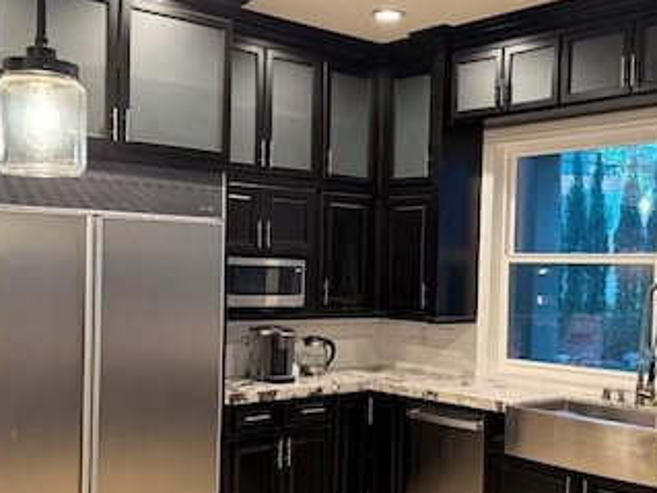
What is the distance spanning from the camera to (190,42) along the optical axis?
170 inches

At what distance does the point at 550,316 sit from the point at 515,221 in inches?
24.6

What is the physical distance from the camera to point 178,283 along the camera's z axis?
4.14 m

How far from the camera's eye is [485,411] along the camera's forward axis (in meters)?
4.22

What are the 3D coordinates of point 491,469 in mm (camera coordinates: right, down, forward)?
(817, 1116, 4203)

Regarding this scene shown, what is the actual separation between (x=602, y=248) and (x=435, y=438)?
54.0 inches

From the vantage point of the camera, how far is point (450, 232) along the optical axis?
4.94 meters

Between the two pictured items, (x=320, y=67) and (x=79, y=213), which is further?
(x=320, y=67)

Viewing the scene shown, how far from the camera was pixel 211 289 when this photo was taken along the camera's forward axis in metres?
4.25

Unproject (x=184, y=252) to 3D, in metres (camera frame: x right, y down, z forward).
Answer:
(-0.68, 0.03, 4.19)

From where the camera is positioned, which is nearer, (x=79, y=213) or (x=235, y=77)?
(x=79, y=213)

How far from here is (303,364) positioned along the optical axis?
5075 millimetres

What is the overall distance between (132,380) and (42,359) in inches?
16.8

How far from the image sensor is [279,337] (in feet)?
15.4

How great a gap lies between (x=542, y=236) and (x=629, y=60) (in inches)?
50.5

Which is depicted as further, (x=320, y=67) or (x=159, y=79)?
(x=320, y=67)

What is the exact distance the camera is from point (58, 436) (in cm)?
374

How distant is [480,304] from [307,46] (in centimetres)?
181

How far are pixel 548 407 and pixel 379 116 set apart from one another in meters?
2.09

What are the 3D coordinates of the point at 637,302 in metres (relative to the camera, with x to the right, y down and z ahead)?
(1.62, 0.29, 4.36)

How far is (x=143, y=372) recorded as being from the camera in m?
4.00
